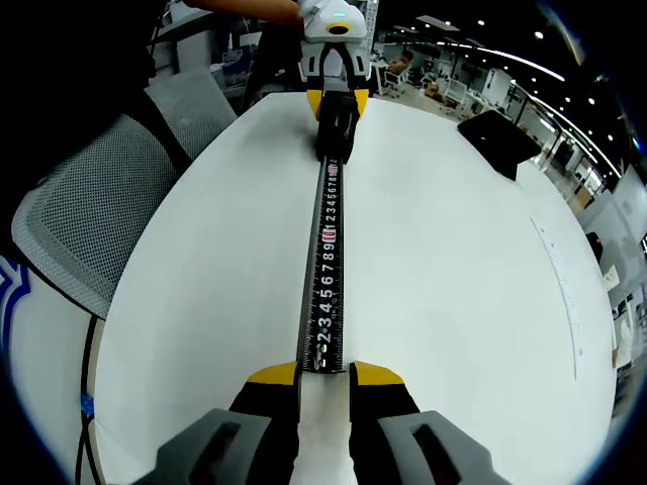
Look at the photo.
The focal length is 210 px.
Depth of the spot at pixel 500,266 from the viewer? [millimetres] It's about 186 mm away.
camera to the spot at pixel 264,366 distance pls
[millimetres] 123 mm.
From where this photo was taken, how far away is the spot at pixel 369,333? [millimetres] The depth is 141 mm.
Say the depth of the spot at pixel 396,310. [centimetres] Close to 15.2 cm.
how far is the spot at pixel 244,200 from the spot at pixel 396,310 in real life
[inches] Roughly 6.9 in in a straight line.
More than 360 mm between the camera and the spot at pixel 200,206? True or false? False.
